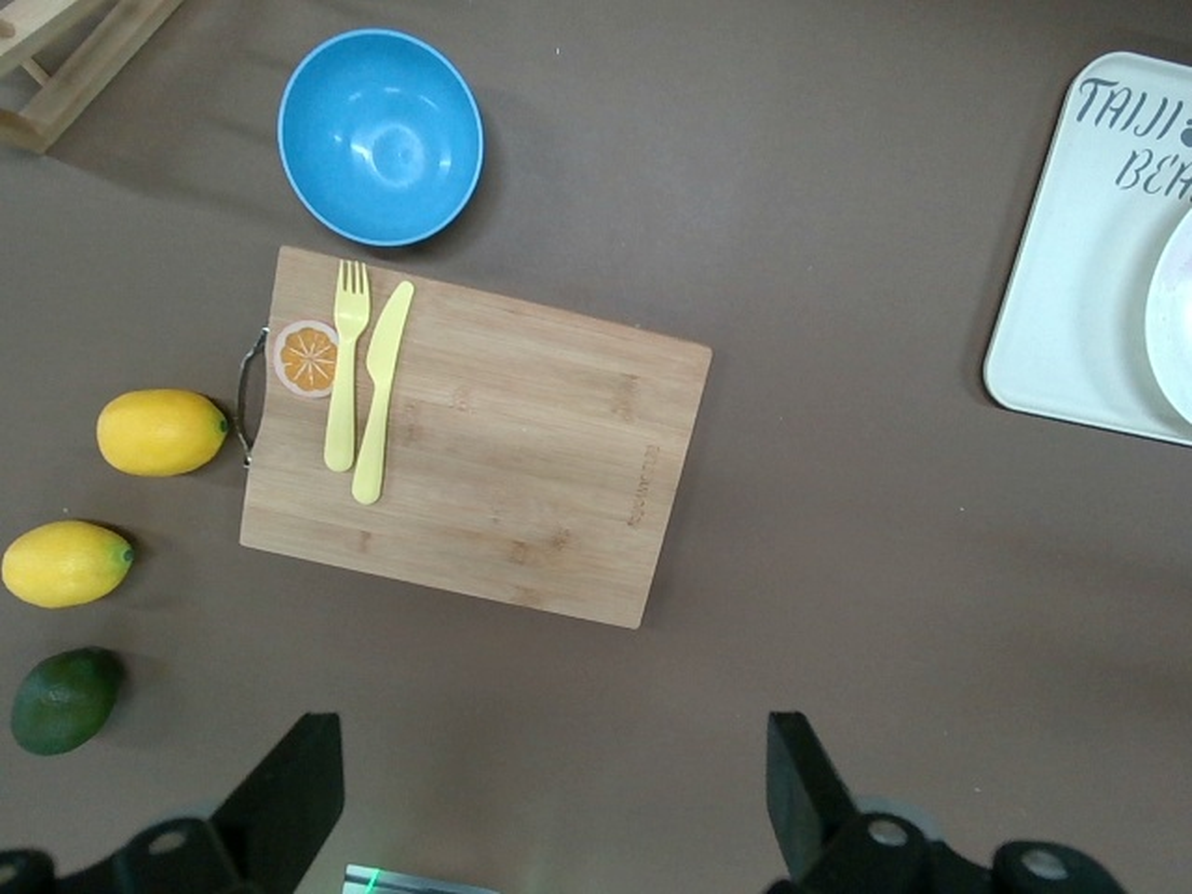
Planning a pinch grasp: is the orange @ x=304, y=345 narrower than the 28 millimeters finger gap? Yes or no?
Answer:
no
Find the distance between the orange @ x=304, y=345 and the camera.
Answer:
around 538 millimeters
